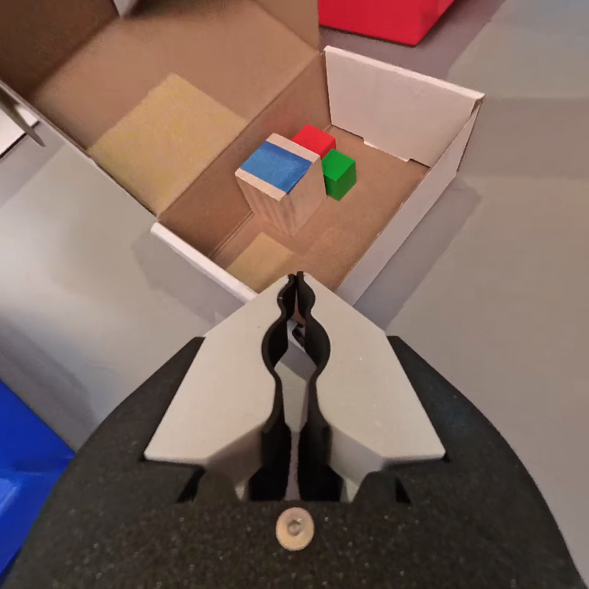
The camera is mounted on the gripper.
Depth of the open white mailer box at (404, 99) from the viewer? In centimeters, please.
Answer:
19.0 centimeters
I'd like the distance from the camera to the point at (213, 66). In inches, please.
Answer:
7.7 inches
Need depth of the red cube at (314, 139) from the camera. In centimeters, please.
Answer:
21.1 centimeters
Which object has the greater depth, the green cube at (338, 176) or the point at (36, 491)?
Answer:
the green cube at (338, 176)
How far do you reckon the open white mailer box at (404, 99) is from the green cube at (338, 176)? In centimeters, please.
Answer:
5.6 centimeters
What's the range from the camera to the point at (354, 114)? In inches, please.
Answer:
8.8 inches
